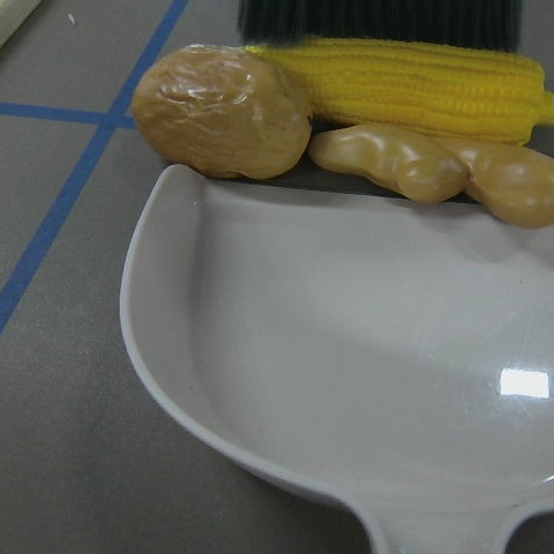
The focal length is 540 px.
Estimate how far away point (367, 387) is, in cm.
22.2
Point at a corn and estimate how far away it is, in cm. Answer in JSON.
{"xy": [431, 89], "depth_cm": 27.3}
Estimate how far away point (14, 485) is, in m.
0.197
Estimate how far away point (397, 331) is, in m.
0.237
